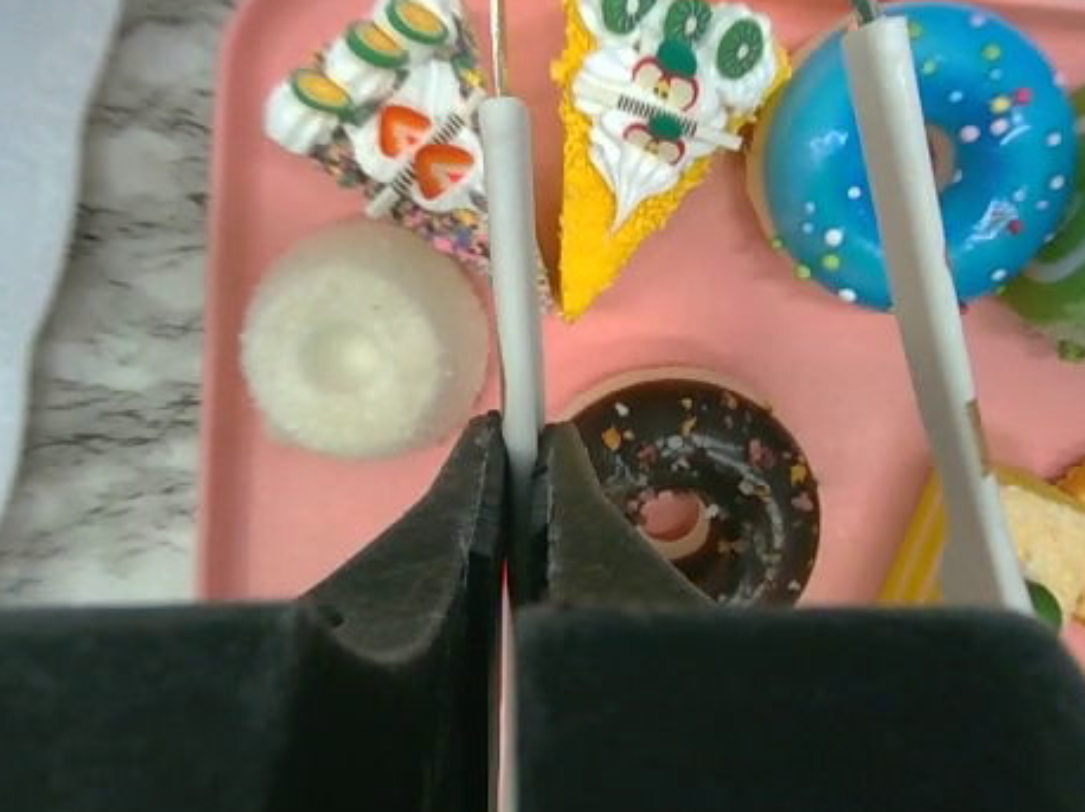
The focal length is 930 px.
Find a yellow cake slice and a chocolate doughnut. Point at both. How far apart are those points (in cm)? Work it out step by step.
Yellow cake slice: at (666, 72), depth ≈ 18.0 cm
Chocolate doughnut: at (671, 439), depth ≈ 19.9 cm
Gap across the image ≈ 7.4 cm
Depth gap = 19.9 − 18.0 = 1.9 cm
Total distance = √(gap across the image² + depth gap²) = √(7.4² + 1.9²) = 7.6 cm
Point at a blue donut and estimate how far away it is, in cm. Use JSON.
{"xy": [998, 112], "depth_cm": 18.8}
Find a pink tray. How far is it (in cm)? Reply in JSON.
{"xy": [287, 514], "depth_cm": 22.9}
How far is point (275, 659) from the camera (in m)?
0.038
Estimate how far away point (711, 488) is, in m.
0.202
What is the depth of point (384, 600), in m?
0.082
